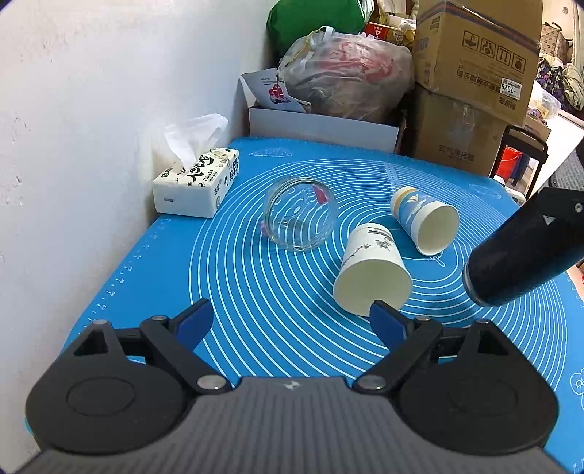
- Is the gap between the camera and pixel (463, 59) smaller than 30 cm?
- No
- How far away from the viewer does pixel (519, 170) sit, in centimeters? No need to be exact.
- 176 cm
- Estimate the distance from the camera to pixel (137, 148). I need it in centimeters. No need to be exact.
- 29 cm
- Which has the larger depth value, pixel (430, 117) or pixel (85, 200)?
- Pixel (430, 117)
- Can you tell how far pixel (239, 59) is from the camera, in centimeters? No need to be exact.
- 53 cm
- What's the distance from my viewpoint to pixel (372, 160), in centimeters? No need to be exact.
- 55 cm
